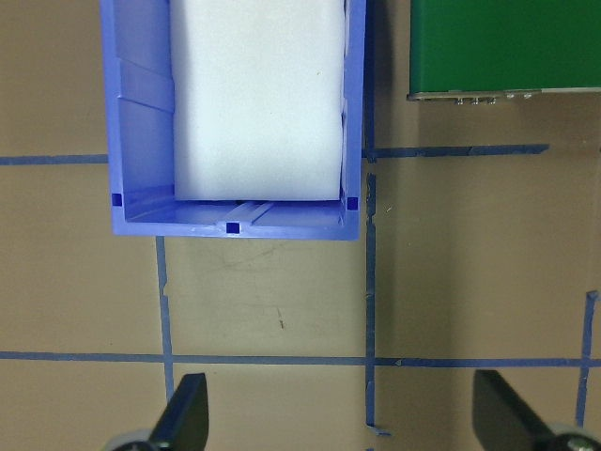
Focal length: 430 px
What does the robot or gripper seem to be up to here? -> Possibly reaching toward items on a taped surface
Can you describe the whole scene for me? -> A blue bin with a flat white piece inside sits on a tan, cardboard-like surface marked with strips of blue tape. Part of a green object with a metallic edge shows at the top right. Two dark gripper fingers poke in at the bottom of the view.
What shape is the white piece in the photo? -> Roughly rectangular
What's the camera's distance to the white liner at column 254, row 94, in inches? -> 17.1 in
